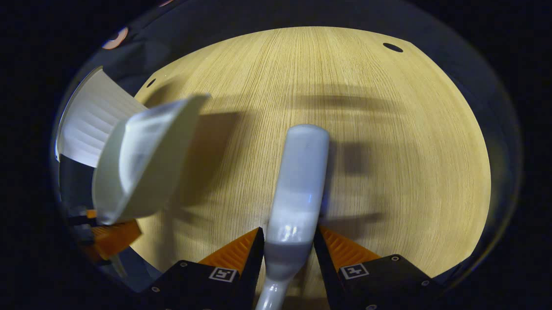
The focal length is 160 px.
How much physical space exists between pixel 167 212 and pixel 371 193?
0.270m

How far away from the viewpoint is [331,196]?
0.474 ft

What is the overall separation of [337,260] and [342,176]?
0.098 metres

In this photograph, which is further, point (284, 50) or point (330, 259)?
point (284, 50)

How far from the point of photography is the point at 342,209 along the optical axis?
137mm

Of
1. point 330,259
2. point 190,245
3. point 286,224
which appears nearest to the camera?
point 330,259

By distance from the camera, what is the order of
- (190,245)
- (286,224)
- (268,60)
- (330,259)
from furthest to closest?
1. (268,60)
2. (190,245)
3. (286,224)
4. (330,259)

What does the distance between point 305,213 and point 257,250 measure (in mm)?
50

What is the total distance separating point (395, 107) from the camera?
6.43 inches

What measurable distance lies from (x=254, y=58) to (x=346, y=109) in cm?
22.8

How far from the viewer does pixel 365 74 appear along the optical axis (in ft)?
0.637

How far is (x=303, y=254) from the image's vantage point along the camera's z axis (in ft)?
0.330

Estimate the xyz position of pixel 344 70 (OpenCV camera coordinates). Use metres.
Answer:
(0.108, -0.158, 0.205)

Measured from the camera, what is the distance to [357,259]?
0.066 meters

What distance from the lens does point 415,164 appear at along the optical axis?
0.434 feet

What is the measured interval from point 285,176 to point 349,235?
97 millimetres

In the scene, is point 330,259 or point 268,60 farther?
point 268,60

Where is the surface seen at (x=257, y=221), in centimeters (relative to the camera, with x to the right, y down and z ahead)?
(-2.0, 7.9, 15.0)

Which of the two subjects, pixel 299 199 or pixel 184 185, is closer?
pixel 299 199

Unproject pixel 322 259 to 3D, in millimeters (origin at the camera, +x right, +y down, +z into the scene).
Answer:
(30, 78, 79)

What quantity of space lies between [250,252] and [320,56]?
13.00 inches

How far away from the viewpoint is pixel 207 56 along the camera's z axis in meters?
0.338

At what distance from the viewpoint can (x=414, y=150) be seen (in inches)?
5.44
